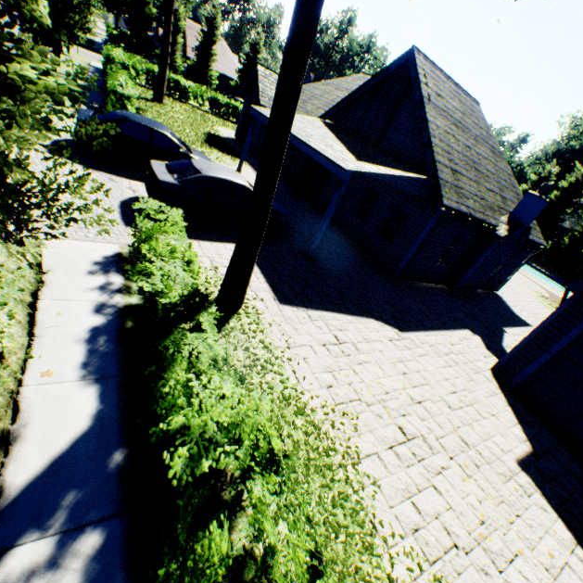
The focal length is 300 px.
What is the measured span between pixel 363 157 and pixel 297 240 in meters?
3.91

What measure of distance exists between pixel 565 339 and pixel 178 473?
1011 centimetres

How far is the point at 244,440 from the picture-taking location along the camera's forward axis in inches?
142

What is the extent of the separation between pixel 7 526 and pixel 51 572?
0.60 metres

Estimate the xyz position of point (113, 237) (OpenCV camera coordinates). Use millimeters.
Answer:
(-4274, -1290, 7093)

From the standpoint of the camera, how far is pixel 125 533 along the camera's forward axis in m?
3.05

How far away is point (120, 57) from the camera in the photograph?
2209 centimetres

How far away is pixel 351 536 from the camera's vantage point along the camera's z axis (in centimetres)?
394

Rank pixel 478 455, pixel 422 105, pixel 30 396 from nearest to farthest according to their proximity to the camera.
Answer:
pixel 30 396 < pixel 478 455 < pixel 422 105

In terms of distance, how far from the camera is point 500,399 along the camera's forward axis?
8.33m

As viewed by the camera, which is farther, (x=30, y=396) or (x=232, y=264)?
(x=232, y=264)

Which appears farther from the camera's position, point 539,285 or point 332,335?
point 539,285

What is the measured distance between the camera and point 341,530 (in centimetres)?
399

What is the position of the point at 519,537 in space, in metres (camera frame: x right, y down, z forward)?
(3.84, 4.14, 5.02)

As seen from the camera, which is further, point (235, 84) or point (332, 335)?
point (235, 84)

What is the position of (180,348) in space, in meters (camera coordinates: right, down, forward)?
(-1.42, 0.72, 3.78)

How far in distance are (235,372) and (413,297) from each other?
10057 millimetres

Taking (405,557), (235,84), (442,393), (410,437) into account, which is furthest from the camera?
(235,84)

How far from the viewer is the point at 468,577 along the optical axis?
4.16 m

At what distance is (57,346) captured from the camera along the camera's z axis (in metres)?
4.33

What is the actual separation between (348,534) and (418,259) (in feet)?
35.5

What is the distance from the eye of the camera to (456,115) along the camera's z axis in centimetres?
1303

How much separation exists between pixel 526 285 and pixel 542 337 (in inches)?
791
